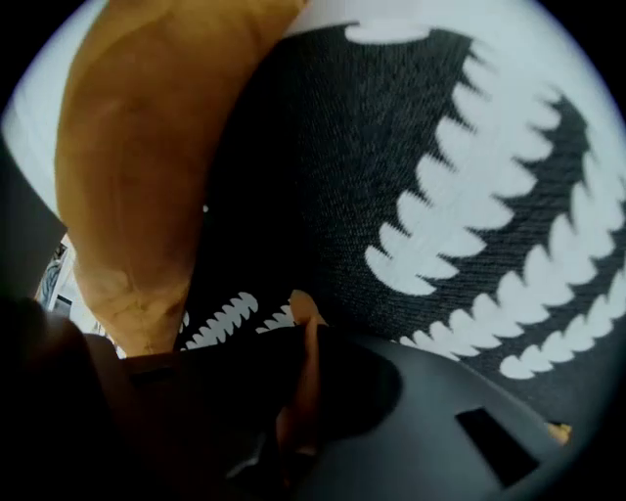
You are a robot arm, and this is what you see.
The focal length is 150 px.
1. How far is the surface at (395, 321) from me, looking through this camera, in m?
The surface at (395, 321) sits about 0.106 m away.
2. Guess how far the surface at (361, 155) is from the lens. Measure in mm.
Roughly 68 mm from the viewpoint.
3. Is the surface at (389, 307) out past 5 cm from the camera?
Yes.
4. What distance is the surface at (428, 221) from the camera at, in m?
Estimated at 0.063 m.
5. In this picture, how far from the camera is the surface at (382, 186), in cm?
About 7.0 cm from the camera.
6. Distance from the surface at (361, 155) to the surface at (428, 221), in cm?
Estimated: 5.0 cm.
